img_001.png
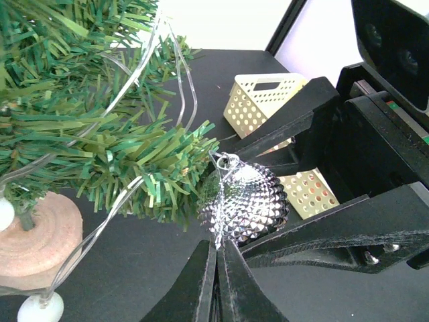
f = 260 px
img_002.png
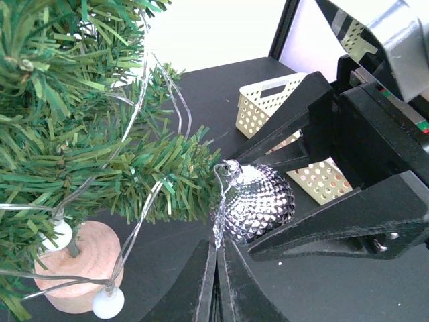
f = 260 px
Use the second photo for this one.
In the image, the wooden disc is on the left.
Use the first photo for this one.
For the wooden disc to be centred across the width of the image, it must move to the right.
